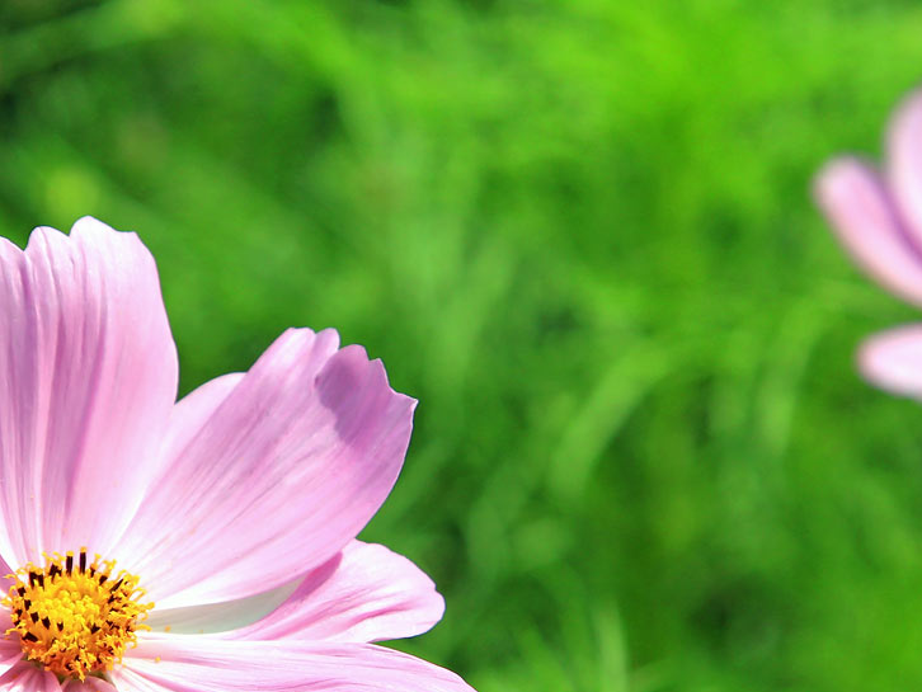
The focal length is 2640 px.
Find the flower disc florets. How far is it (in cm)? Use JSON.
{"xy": [75, 613], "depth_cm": 28.8}
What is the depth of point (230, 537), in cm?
29.4
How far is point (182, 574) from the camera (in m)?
0.300
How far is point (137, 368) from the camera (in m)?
0.285
